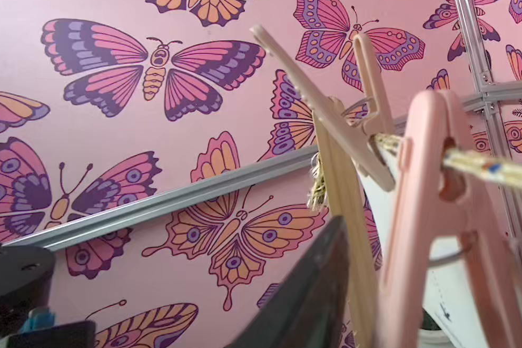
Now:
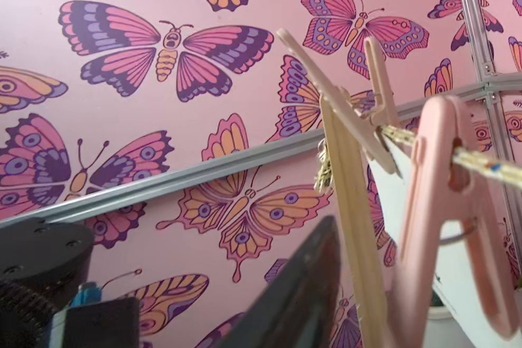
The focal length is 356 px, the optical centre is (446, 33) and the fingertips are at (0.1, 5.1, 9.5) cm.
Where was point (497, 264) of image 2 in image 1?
[500, 285]
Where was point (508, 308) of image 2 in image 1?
[513, 331]
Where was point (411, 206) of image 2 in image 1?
[396, 216]
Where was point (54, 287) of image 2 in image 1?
[6, 316]
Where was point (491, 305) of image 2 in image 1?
[494, 329]
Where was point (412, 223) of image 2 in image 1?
[397, 235]
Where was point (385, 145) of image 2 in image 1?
[380, 157]
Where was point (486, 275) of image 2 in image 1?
[488, 297]
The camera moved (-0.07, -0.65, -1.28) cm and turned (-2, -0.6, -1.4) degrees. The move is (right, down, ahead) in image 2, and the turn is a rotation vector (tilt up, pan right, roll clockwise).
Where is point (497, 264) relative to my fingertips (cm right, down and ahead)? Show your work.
In image 1: (500, 285)
Lens distortion: small
Corrected for the turn = (500, 285) rotated by (2, 0.6, 1.4) degrees = (497, 268)
Parallax in y = 268 - 264 = 4 px, too small to triangulate
Depth ≈ 8.8 cm
Right of the camera ≈ 1.3 cm
Down from the camera ≈ 5.4 cm
Offset = (right, down, depth) - fingertips = (1.3, 5.4, 8.8) - (0.1, 5.1, 9.5) = (1.2, 0.3, -0.7) cm
Would the fingertips close on that exact spot? yes
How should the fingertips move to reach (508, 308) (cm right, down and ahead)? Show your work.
In image 1: (513, 331)
Lens distortion: small, but non-square pixels can throw off triangulation
Depth ≈ 9.0 cm
Right of the camera ≈ 1.6 cm
Down from the camera ≈ 6.5 cm
Offset = (right, down, depth) - fingertips = (1.6, 6.5, 9.0) - (0.1, 5.1, 9.5) = (1.5, 1.4, -0.5) cm
Would the fingertips close on that exact spot? maybe
